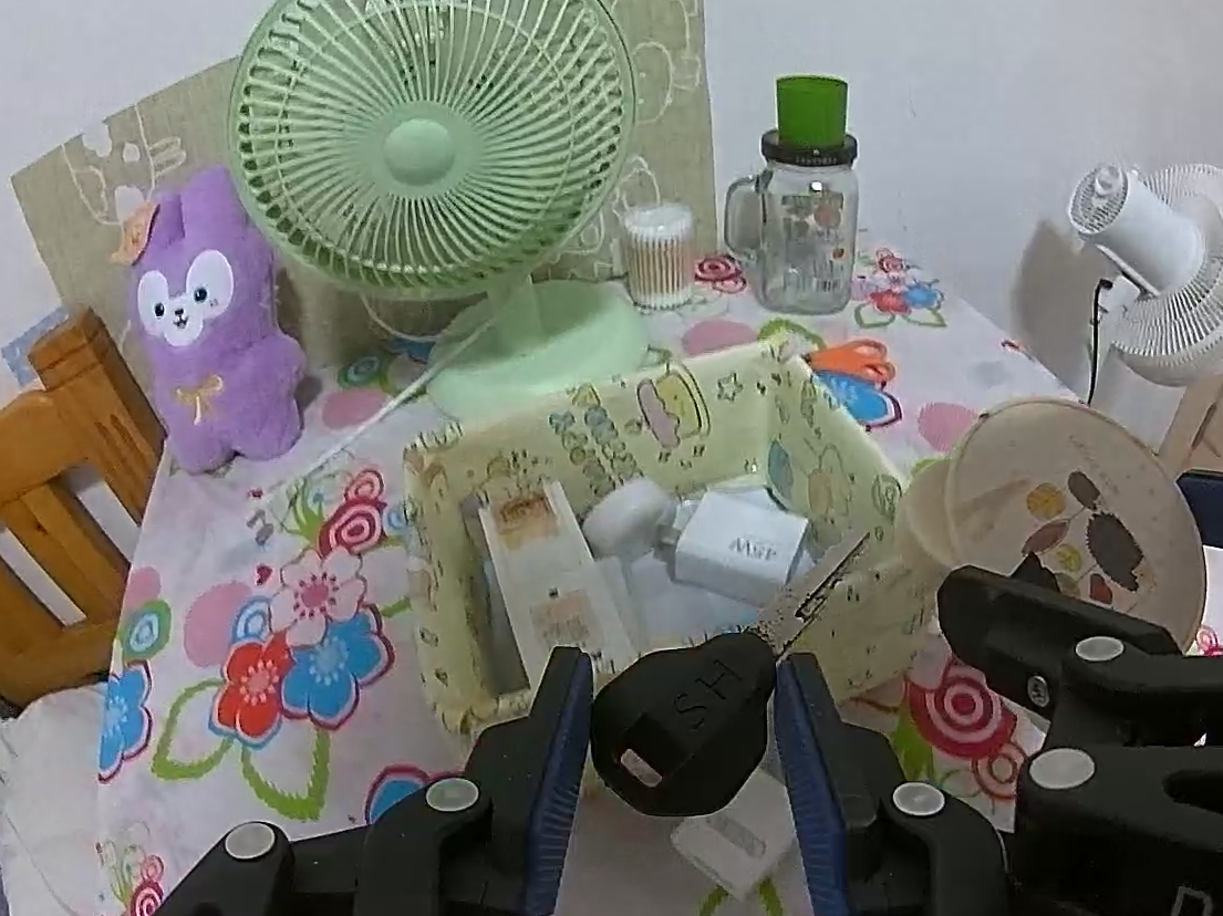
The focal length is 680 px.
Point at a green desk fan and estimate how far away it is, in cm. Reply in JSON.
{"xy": [437, 139], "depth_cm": 27.3}
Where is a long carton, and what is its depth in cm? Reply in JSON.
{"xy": [548, 582], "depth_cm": 28.9}
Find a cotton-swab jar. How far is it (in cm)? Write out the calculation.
Position in the image: (661, 256)
Edges: (622, 257), (694, 257)
Apparent size = 694 - 622 = 72 px
True size ≈ 5.8 cm
Distance = focal length × true size / apparent size = 680 × 5.8 / 72 = 54.8 cm
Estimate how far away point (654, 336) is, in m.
0.521
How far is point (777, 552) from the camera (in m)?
0.320
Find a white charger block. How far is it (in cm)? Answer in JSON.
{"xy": [742, 549], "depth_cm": 32.3}
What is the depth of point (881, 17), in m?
0.506
